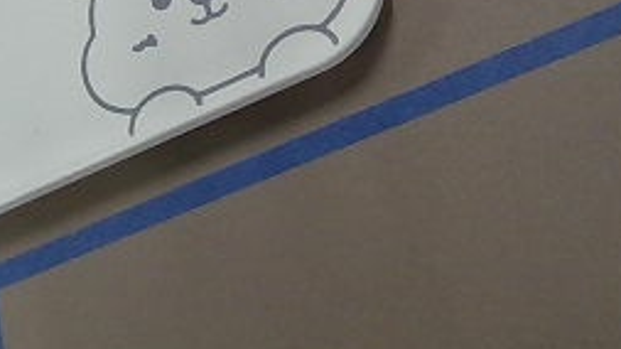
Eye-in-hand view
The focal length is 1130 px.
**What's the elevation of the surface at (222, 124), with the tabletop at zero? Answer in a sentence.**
The surface at (222, 124) is 0.0 cm above the tabletop.

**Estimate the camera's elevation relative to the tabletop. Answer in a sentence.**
The camera is 35.9 cm above the tabletop.

